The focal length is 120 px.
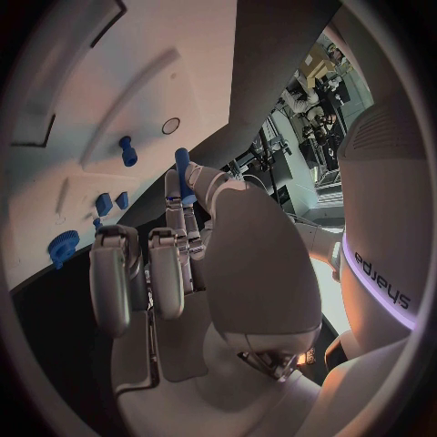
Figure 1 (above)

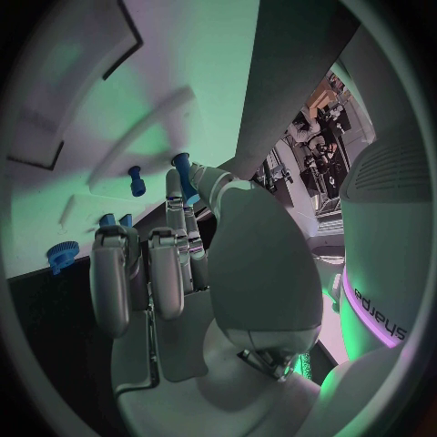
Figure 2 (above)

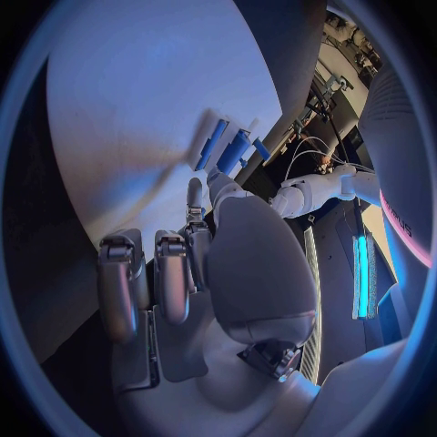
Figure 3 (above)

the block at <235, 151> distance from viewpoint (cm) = 13.3
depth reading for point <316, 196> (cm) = 33.1
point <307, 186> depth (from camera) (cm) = 33.7
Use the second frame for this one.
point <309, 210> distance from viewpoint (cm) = 275.4
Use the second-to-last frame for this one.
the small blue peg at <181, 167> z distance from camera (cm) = 12.2
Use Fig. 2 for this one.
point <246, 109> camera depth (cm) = 11.7
